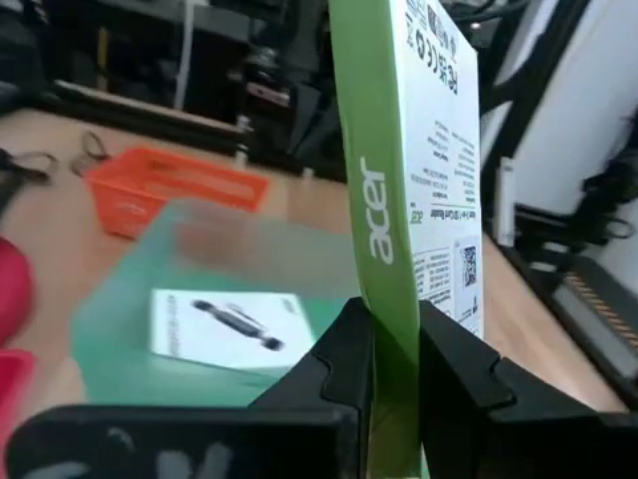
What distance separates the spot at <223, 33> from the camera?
89.0 centimetres from the camera.
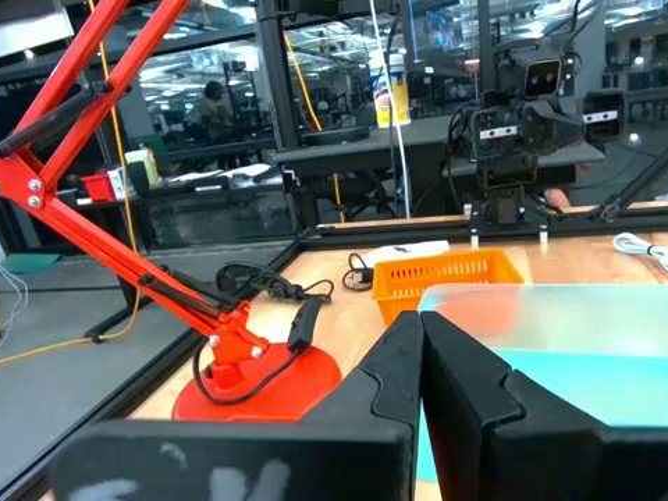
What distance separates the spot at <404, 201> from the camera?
107.8 centimetres from the camera.
